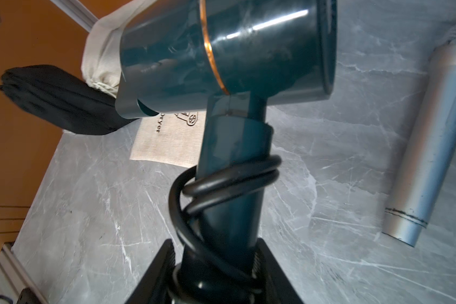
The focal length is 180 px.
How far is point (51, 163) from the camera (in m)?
0.570
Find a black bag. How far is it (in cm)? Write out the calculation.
Pixel: (45, 90)
Endpoints: (55, 124), (77, 78)
Span in pixels = √((77 − 55)² + (124 − 78)²) = 51 px
Physical span ≈ 10.0 cm
Distance from the camera = focal length × physical span / span in pixels = 180 × 10.0 / 51 = 35.3 cm
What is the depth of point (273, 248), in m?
0.245
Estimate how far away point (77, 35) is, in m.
0.636
